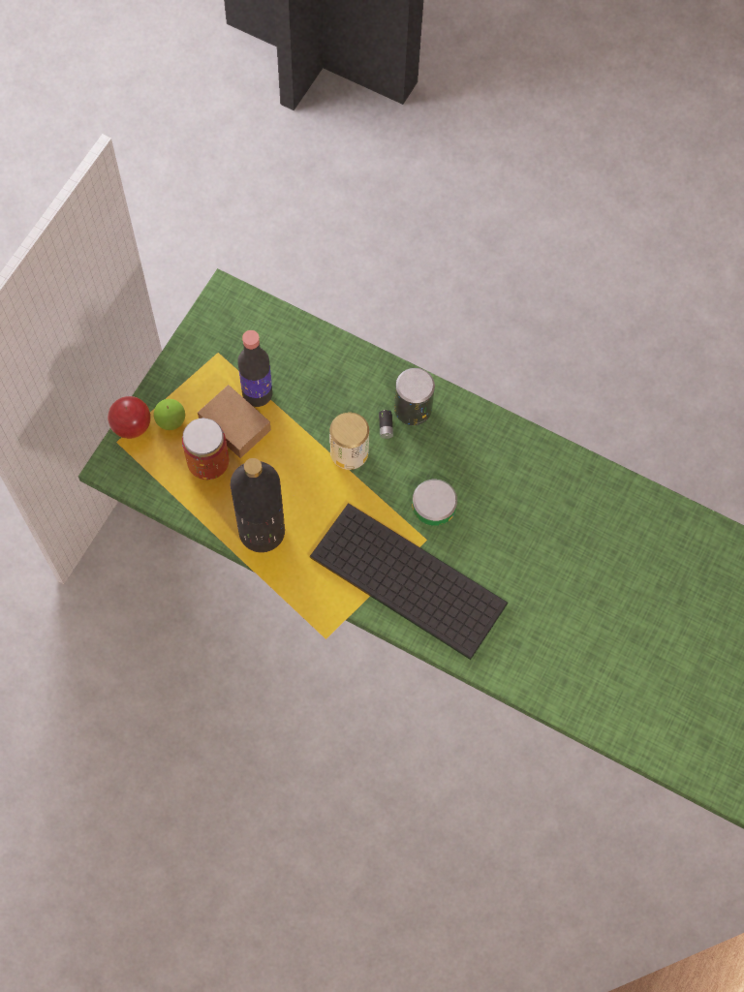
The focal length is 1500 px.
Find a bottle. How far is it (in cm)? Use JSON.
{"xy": [258, 506], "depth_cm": 261.6}
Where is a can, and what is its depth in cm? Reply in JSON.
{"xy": [414, 396], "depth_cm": 283.9}
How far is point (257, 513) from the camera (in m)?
2.647
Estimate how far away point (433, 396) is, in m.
2.878
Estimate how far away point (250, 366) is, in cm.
280.2
